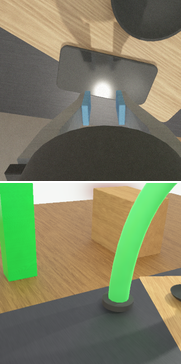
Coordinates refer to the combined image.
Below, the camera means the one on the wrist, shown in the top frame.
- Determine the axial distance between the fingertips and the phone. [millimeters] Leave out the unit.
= 57
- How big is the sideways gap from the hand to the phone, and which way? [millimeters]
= right by 2
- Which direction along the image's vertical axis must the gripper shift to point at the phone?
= up
